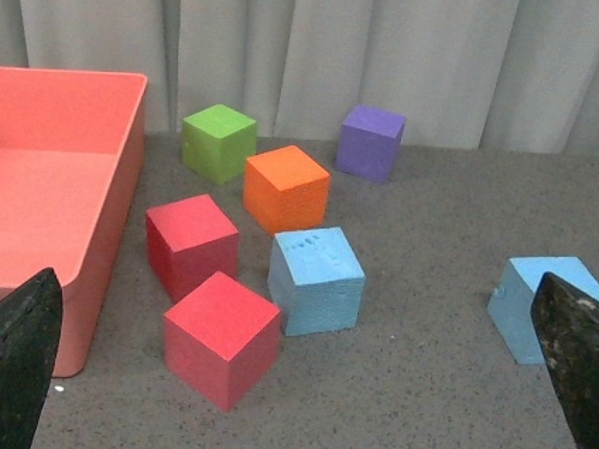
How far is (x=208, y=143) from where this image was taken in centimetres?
59.4

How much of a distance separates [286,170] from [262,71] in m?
0.193

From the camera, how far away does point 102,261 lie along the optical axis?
43.5 cm

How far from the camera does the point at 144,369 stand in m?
0.417

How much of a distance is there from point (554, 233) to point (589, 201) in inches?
3.82

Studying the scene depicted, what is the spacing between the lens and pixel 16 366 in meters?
0.079

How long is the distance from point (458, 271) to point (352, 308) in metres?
0.143

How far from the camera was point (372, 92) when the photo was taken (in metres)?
0.713

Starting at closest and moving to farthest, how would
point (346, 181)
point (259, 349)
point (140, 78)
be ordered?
point (259, 349) → point (140, 78) → point (346, 181)

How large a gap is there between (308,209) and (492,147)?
34.0 cm

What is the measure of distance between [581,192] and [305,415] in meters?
0.468

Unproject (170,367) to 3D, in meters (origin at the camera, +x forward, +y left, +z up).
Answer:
(0.417, 0.096, -0.106)

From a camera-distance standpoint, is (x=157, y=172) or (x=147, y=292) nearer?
(x=147, y=292)

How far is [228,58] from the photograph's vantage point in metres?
0.653

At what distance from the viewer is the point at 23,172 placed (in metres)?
0.596

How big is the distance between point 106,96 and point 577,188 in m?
0.560

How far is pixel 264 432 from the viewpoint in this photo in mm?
391

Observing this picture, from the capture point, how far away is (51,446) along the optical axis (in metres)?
0.360

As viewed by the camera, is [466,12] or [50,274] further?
[466,12]

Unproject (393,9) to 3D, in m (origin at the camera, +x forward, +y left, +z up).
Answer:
(0.649, -0.108, 0.249)

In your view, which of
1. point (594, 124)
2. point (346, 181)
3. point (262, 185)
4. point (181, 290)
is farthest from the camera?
point (594, 124)

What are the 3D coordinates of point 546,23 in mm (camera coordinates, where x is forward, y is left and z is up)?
(675, -287, 236)

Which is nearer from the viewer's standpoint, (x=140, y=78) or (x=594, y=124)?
(x=140, y=78)
